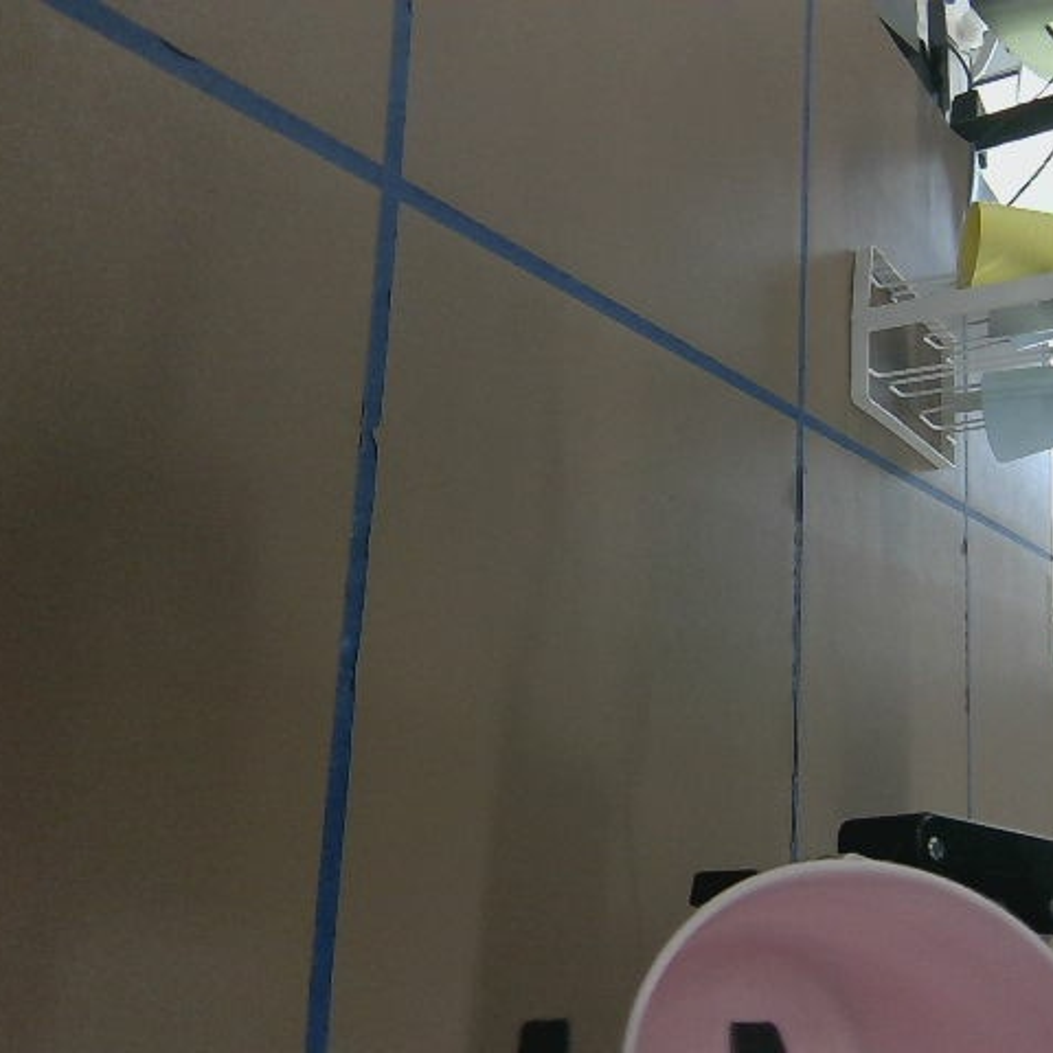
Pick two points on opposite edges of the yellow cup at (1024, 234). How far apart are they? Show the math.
Actual size ≈ 5.2 cm
Endpoints: (1024, 209), (1024, 277)
Size in pixels = 277 - 209 = 68 px
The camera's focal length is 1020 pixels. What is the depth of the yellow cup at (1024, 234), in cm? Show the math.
Depth = focal length · actual size / size in pixels = 1020 · 5.2 / 68 = 78.0 cm
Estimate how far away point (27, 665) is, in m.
0.29
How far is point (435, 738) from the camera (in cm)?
41.5
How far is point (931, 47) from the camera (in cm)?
120.8
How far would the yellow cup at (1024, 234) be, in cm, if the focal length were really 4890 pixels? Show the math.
Depth = focal length · actual size / size in pixels = 4890 · 5.2 / 68 = 373.9 cm
